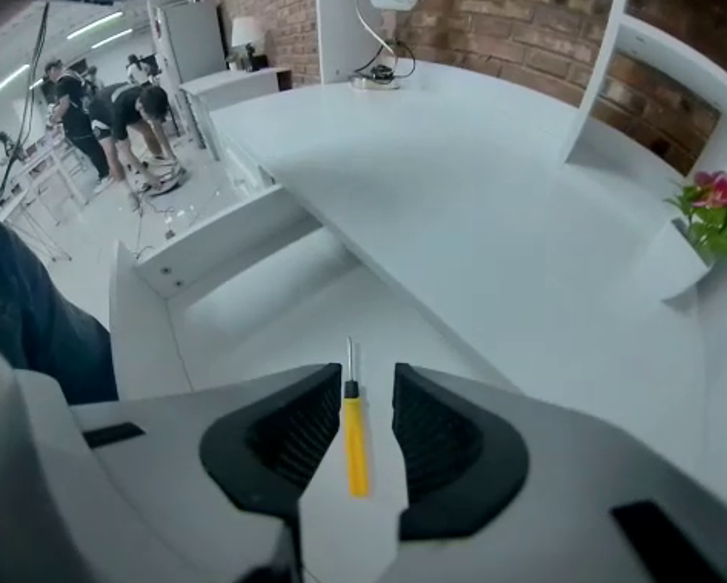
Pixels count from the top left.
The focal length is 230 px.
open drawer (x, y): (268, 311)
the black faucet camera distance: Not found
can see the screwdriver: True
